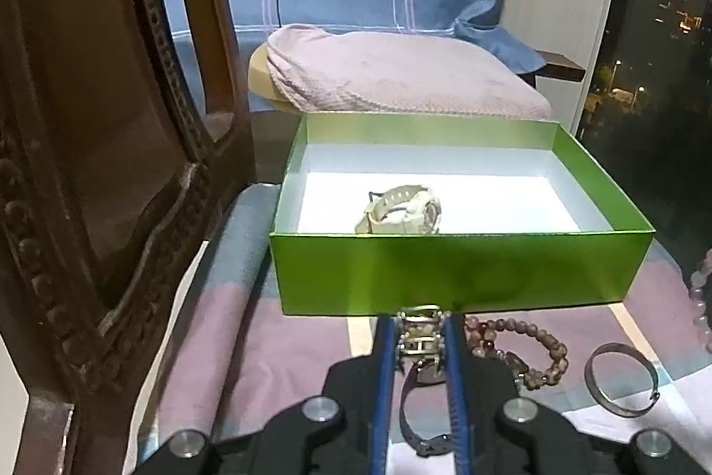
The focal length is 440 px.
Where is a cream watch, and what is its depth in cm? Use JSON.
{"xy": [401, 213], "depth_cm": 37.1}
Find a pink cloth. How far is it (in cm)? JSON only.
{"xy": [303, 347], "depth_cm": 27.4}
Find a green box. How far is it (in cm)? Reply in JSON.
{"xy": [460, 272], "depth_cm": 28.8}
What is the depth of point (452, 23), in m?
1.026
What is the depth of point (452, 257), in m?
0.279
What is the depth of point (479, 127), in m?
0.450
